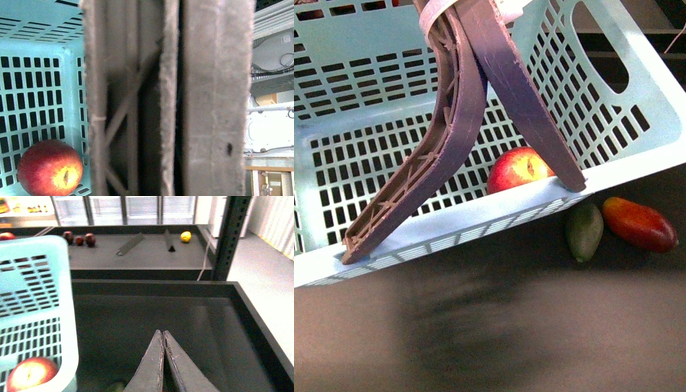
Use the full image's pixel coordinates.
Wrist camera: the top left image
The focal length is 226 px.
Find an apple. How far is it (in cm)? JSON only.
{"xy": [49, 170], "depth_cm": 25.3}
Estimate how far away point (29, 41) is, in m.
0.264
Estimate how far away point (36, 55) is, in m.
0.286
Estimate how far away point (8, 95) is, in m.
0.273
